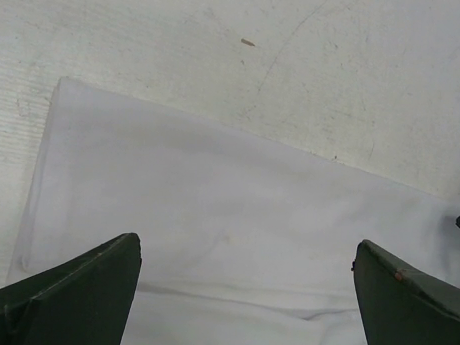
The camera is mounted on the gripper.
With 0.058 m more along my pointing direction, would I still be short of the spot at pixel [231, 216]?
Yes

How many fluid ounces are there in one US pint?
There are 16 US fluid ounces in one US pint.

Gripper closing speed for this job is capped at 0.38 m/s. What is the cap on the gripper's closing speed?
0.38 m/s

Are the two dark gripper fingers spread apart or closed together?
The two gripper fingers are spread apart.

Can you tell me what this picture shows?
A piece of plain white or pale grey cloth lies on a scuffed, light-coloured surface, with two dark gripper fingers at the bottom of the view.

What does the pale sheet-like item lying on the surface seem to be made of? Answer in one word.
Fabric

